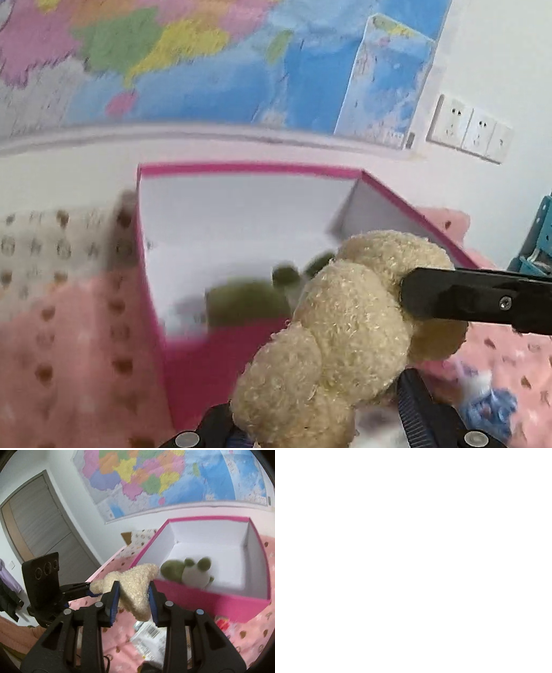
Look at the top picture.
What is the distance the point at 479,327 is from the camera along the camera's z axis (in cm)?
35.6

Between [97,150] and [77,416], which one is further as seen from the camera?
[97,150]

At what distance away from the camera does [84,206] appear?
348 mm

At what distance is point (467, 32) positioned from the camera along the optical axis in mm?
413

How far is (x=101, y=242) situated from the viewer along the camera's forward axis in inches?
14.14

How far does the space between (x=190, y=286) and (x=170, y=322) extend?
0.056m

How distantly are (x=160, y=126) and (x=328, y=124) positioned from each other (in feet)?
0.708

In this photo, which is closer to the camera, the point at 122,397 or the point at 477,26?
the point at 122,397

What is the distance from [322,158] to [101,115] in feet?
0.965

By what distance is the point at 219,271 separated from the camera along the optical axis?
0.367 meters

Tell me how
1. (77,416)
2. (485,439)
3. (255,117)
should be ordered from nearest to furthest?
1. (485,439)
2. (77,416)
3. (255,117)

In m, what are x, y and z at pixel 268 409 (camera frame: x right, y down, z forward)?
(-0.003, 0.046, 0.074)

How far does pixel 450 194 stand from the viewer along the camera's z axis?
583mm

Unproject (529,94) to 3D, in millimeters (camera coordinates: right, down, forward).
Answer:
(514, -318, 521)

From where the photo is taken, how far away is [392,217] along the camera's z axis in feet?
1.290

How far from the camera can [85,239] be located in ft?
1.138

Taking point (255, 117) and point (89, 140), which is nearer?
point (89, 140)

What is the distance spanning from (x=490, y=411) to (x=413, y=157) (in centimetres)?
41.1

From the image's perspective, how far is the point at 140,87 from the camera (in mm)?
328

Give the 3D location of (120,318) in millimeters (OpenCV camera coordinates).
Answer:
(-154, 83, 287)

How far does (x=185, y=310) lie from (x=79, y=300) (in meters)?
0.122

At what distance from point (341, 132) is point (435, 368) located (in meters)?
0.329

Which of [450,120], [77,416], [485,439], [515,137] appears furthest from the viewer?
[515,137]
